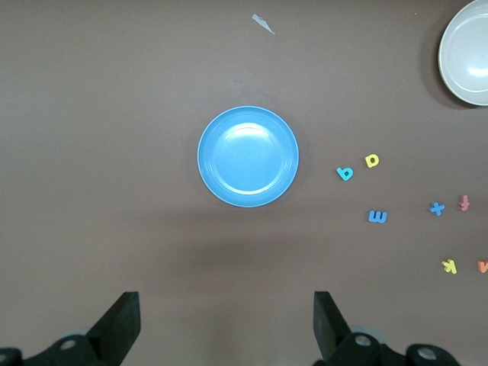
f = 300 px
To line up with the round blue plate at [248, 155], the gripper must shift right.
The round blue plate at [248, 155] lies ahead of the gripper tips, along the gripper axis, by 43.9 centimetres.
Going by the hand-eye camera, the hand must shift toward the round blue plate at [248, 155] up.
